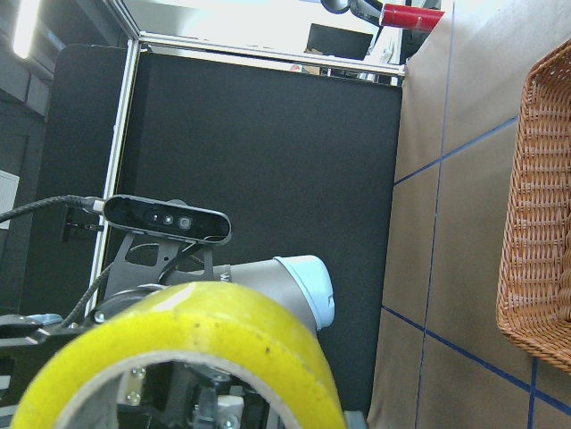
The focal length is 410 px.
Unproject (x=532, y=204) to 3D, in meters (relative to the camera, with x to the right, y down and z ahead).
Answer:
(0.307, -0.011, 0.516)

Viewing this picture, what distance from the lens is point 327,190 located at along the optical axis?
53.89 inches

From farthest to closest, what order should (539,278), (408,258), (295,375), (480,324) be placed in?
(408,258)
(480,324)
(539,278)
(295,375)

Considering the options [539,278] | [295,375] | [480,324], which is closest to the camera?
[295,375]

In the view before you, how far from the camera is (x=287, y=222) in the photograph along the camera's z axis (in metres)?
1.360

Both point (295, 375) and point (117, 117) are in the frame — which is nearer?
point (295, 375)

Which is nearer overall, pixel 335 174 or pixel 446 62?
pixel 446 62

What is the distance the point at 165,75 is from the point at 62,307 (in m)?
0.812

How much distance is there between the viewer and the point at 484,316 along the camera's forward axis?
68.5 centimetres

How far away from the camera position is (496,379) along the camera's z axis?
62.5 cm

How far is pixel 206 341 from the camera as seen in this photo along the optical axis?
100 mm

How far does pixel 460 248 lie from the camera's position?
0.809m

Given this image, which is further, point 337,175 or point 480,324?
point 337,175

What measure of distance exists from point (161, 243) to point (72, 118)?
1.240 metres

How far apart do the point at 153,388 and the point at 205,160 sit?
1207 millimetres

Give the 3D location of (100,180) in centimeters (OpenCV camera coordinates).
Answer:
(-59.9, -10.6, 132.6)

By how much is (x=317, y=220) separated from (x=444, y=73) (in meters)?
0.581

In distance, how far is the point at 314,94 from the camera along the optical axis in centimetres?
139.4

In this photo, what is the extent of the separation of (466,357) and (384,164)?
0.770 meters

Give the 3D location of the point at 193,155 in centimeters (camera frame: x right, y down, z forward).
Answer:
(-31.0, -19.3, 136.9)

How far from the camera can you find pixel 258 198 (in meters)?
1.364

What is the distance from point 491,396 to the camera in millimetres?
637

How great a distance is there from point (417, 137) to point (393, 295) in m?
0.462
